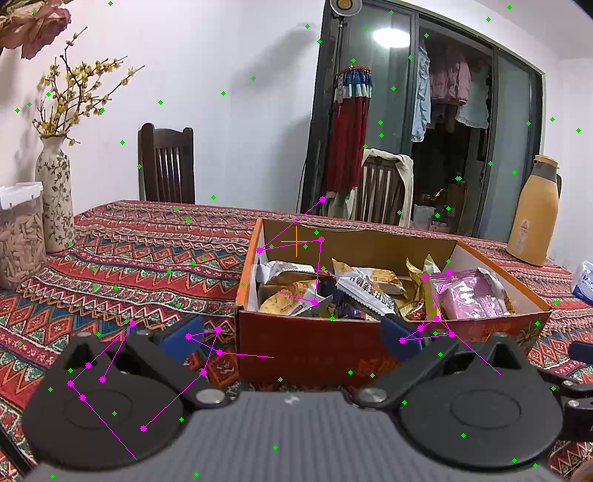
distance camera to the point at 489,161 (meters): 2.0
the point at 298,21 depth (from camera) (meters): 1.5
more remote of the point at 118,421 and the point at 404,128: point at 404,128
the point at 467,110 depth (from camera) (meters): 2.3
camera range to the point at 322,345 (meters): 0.2
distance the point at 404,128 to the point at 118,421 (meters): 2.3
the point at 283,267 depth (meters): 0.3
